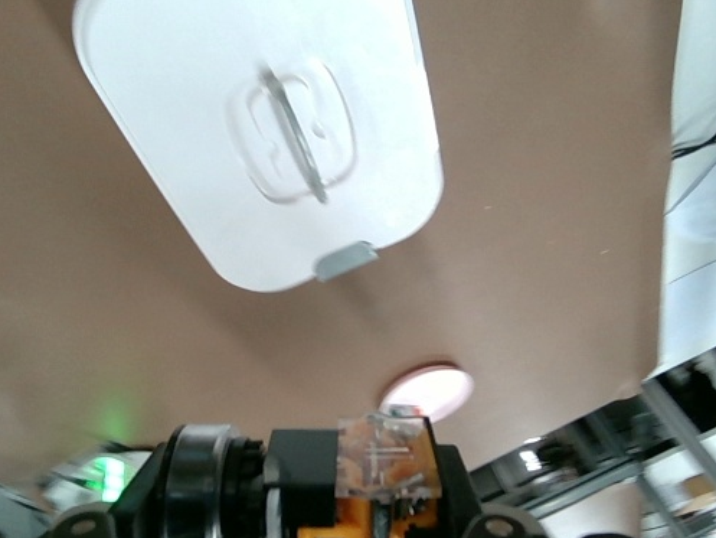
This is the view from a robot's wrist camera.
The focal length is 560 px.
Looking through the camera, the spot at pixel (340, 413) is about 1059 millimetres away.
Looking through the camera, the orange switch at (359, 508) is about 119 millimetres away.
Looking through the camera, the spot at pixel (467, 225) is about 818 millimetres away.
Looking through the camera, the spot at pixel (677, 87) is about 771 millimetres away.
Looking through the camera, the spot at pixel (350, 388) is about 1015 millimetres away.
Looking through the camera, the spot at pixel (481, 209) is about 805 millimetres away.
